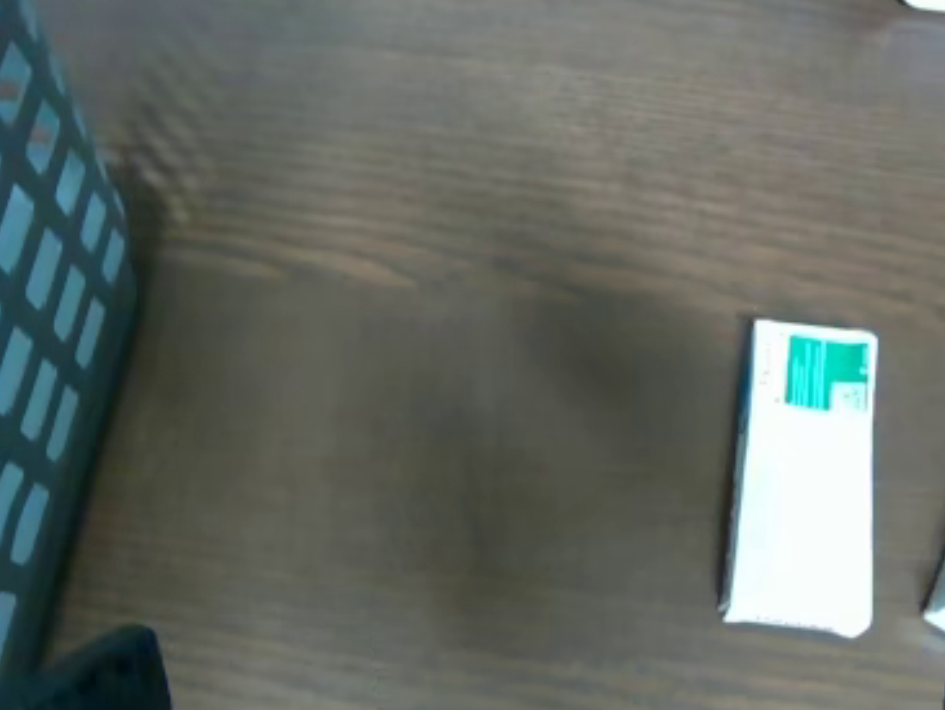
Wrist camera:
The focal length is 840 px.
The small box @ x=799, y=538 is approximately 5.1 cm in width.
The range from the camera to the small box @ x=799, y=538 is 31.3 cm.
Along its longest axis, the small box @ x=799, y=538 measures 12.2 cm.
